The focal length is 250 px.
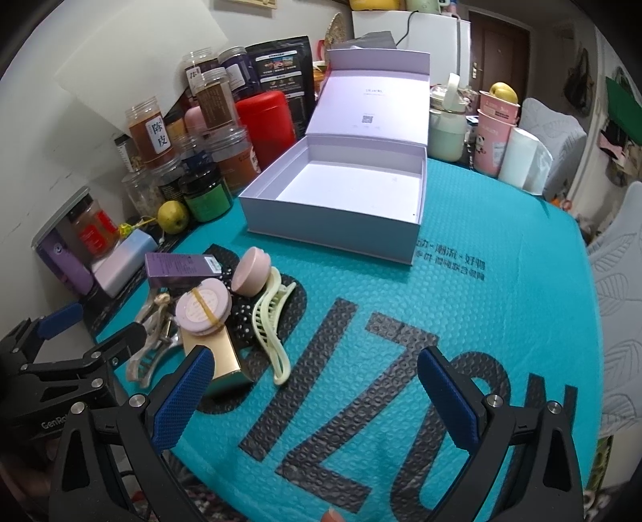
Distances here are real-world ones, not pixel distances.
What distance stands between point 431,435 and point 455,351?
3.21 inches

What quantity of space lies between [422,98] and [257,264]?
17.16 inches

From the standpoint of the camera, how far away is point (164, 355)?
8.70 inches

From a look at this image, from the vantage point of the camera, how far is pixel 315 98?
17.20 inches

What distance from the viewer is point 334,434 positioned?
0.167m

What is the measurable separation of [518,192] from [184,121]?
2.128 feet

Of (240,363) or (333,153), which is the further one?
(333,153)

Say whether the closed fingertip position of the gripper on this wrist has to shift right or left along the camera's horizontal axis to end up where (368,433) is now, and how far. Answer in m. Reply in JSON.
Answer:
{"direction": "right", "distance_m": 0.041}

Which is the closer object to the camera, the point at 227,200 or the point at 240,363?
the point at 240,363

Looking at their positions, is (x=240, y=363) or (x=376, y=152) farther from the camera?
(x=376, y=152)

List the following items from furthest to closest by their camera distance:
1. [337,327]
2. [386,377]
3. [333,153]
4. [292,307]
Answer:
[333,153] > [292,307] > [337,327] > [386,377]

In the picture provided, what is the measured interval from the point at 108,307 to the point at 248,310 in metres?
0.269

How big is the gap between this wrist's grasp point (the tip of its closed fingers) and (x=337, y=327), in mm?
103

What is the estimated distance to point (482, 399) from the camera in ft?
0.207

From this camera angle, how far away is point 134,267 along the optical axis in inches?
12.25

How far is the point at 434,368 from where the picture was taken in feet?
0.293

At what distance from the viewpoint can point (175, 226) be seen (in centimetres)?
34.3

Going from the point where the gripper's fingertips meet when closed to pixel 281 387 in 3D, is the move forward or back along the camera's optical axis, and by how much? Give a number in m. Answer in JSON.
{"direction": "forward", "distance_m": 0.068}

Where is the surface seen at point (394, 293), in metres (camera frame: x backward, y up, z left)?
(-0.246, -0.019, -0.081)

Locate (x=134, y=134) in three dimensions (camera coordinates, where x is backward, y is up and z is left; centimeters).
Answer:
(-26.2, 21.9, 28.5)

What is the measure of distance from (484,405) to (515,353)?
191mm

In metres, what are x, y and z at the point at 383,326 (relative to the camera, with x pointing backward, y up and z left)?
(-0.224, -0.049, -0.064)

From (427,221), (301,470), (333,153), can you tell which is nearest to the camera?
(301,470)

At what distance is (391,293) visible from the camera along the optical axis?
24.7 centimetres

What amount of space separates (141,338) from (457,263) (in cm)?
31.8

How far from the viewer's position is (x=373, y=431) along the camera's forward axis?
165 mm

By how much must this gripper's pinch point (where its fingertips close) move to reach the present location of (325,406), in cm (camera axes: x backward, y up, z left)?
(-5.4, -7.2, -0.7)
